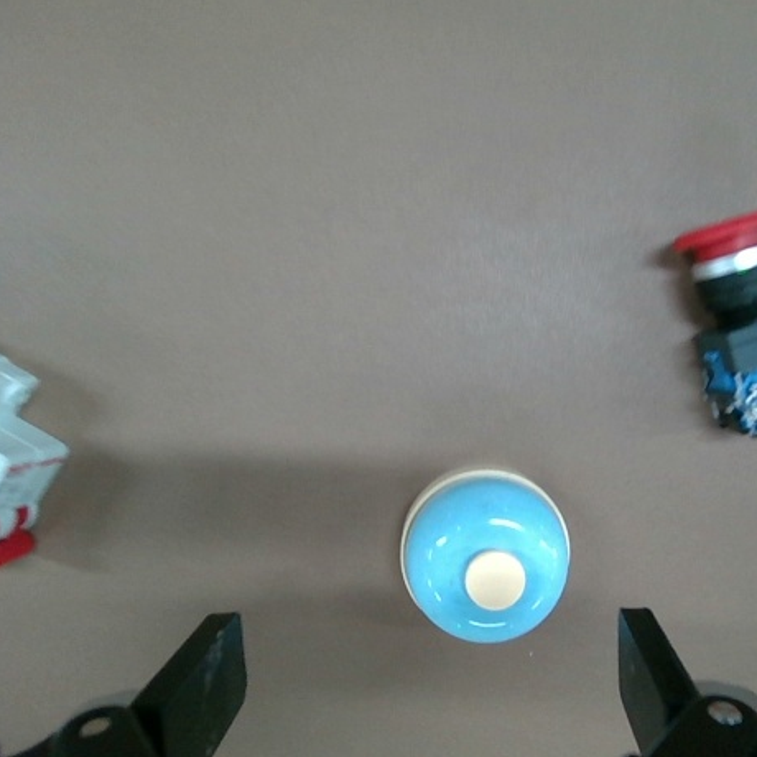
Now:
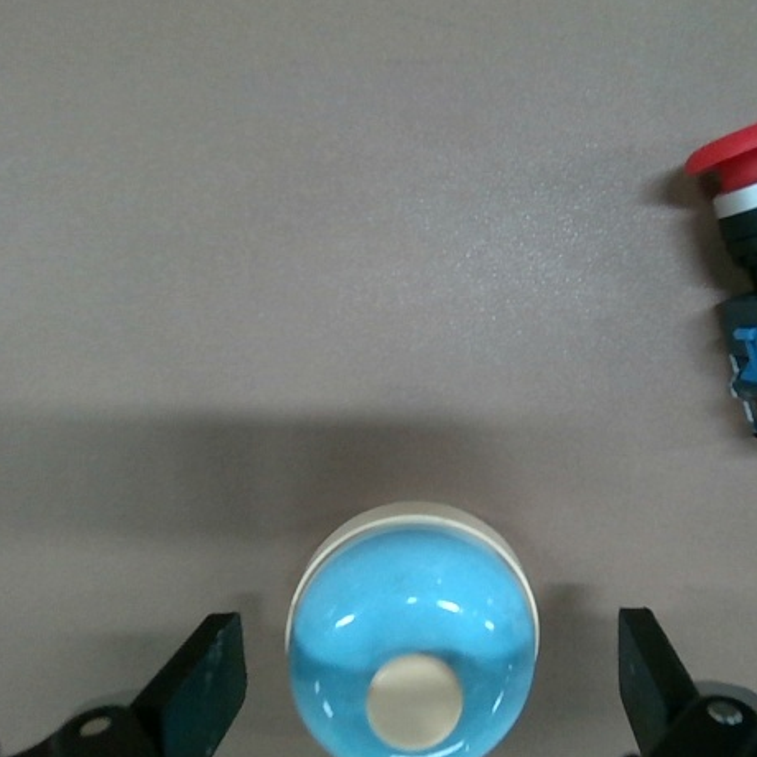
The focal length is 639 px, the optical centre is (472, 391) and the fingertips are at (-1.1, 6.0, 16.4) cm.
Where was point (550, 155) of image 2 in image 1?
[583, 232]
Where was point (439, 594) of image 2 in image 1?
[508, 516]
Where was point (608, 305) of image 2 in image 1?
[620, 334]
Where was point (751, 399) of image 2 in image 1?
[717, 400]
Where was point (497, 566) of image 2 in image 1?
[542, 504]
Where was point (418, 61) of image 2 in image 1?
[496, 169]
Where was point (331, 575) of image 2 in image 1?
[433, 509]
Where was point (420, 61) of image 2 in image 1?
[497, 169]
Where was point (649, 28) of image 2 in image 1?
[651, 150]
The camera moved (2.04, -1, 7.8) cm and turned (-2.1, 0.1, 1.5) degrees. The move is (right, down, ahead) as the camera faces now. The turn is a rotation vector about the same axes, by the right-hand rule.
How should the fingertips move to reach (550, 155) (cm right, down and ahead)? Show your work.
Same point in image 1: (583, 232)
Lens distortion: small
With the camera's turn undone = (583, 232) rotated by (2.1, -0.1, -1.5) degrees = (578, 204)
Shift in y = 204 - 155 = 49 px
Pixels from centre = 204 - 391 = -187 px
Depth = (focal length × move down - pixels from centre × move ahead) / shift = (639 × (-1) - (-187) × 7.8) / 49 = (-639 - (-1458.6)) / 49 = 819.6 / 49 = 16.7 cm
Right of the camera = (x - centre x) × depth / focal length = (550 - 472) × 16.7 / 639 = 2.0 cm
Down from the camera = (y - centre y) × depth / focal length = (155 - 391) × 16.7 / 639 = -6.2 cm
Offset = (right, down, depth) - fingertips = (2.0, -6.2, 16.7) - (-1.1, 6.0, 16.4) = (3.1, -12.2, 0.3) cm
Is that point where the fingertips would close? no
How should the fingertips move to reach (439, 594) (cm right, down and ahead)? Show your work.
Same point in image 1: (508, 516)
Lens distortion: small
With the camera's turn undone = (508, 516) rotated by (2.1, -0.1, -1.5) degrees = (510, 491)
Shift in y = 491 - 594 = -103 px
Pixels from centre = 491 - 391 = 100 px
Depth = (focal length × move down - pixels from centre × move ahead) / shift = (639 × (-1) - 100 × 7.8) / (-103) = (-639 - 780) / (-103) = -1419 / (-103) = 13.8 cm
Right of the camera = (x - centre x) × depth / focal length = (439 - 472) × 13.8 / 639 = -0.7 cm
Down from the camera = (y - centre y) × depth / focal length = (594 - 391) × 13.8 / 639 = 4.4 cm
Offset = (right, down, depth) - fingertips = (-0.7, 4.4, 13.8) - (-1.1, 6.0, 16.4) = (0.4, -1.6, -2.6) cm
Is that point where the fingertips would close? no
